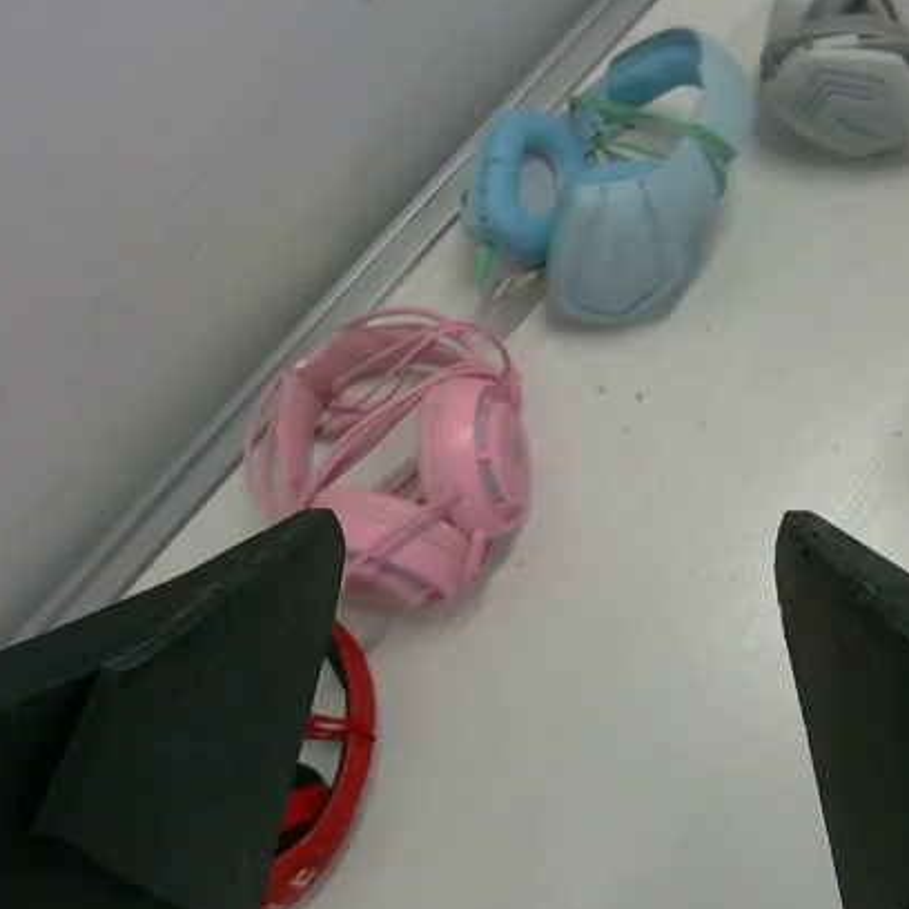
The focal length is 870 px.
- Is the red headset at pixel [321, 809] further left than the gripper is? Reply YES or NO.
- YES
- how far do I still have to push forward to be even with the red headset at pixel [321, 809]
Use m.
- 0.059 m
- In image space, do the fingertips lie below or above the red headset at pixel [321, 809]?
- above
